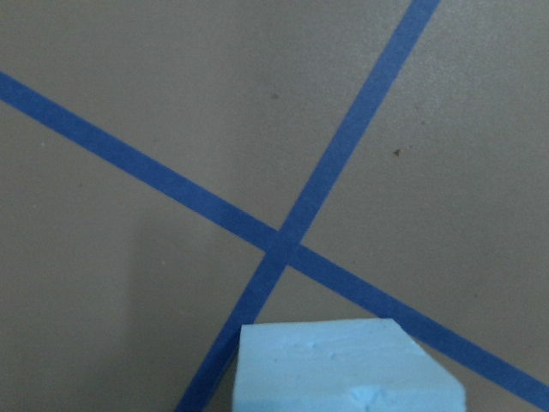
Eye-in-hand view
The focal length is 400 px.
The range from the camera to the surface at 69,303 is 15.9 cm.
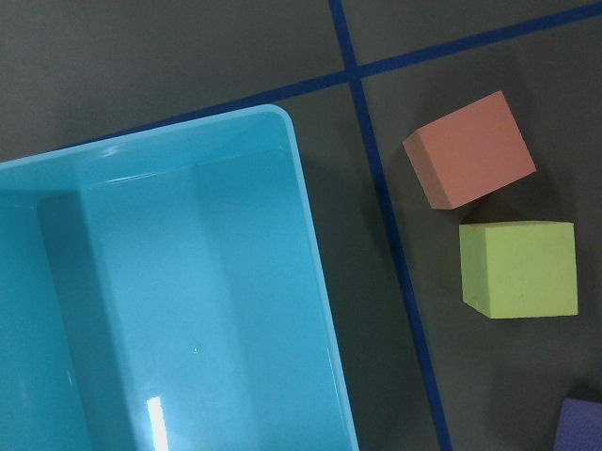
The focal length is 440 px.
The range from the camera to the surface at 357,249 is 36.0 cm.
